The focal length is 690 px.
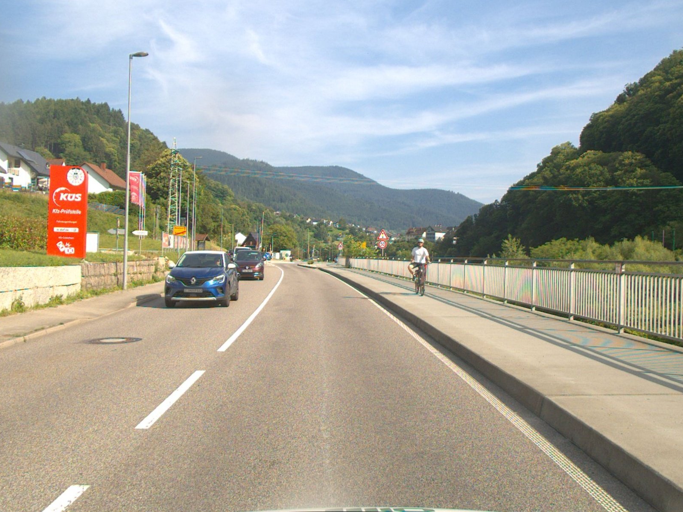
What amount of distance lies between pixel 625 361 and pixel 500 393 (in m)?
2.12

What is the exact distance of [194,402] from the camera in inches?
278

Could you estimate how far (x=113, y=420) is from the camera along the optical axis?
632 cm

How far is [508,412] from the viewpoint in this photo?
6610 millimetres

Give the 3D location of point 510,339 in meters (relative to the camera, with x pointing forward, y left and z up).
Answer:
(10.77, -2.64, -1.25)

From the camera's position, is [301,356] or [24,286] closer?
[301,356]

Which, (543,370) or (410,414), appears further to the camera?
(543,370)

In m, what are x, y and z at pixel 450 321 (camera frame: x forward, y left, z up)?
(13.76, -2.18, -1.25)

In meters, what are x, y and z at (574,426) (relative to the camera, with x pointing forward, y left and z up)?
(5.74, -1.94, -1.35)

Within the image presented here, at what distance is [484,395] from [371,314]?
1018 centimetres

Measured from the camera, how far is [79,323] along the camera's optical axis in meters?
14.8

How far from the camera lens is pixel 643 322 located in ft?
36.6

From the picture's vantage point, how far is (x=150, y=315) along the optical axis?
17170 mm

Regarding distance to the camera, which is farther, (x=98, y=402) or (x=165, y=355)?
(x=165, y=355)

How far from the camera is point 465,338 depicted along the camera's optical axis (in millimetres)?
10950

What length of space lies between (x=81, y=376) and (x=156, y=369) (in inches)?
38.5

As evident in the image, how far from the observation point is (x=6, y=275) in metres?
15.4

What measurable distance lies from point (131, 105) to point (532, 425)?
21922 mm

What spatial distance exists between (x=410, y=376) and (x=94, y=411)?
3779mm

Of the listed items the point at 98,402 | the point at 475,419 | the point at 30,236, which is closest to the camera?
the point at 475,419

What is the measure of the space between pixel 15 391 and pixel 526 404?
18.1 ft

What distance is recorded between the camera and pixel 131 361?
32.3 ft

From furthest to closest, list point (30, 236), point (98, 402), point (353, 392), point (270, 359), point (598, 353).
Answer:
point (30, 236) > point (270, 359) > point (598, 353) > point (353, 392) > point (98, 402)
